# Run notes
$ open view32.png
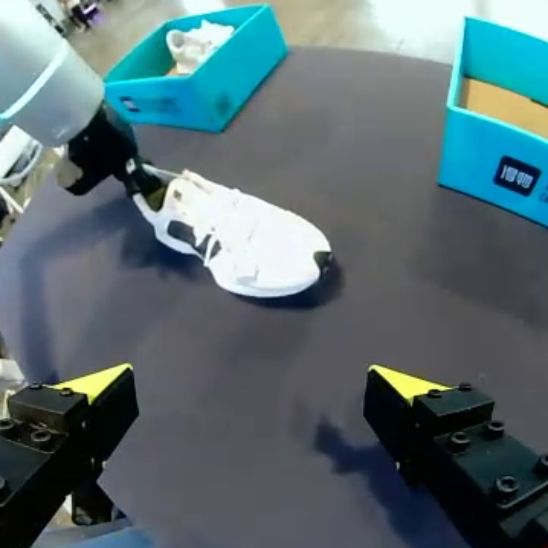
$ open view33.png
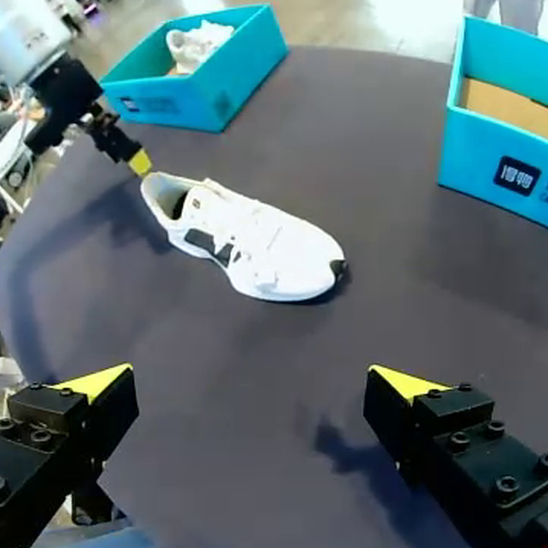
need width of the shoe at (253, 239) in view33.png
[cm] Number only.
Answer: 9.8
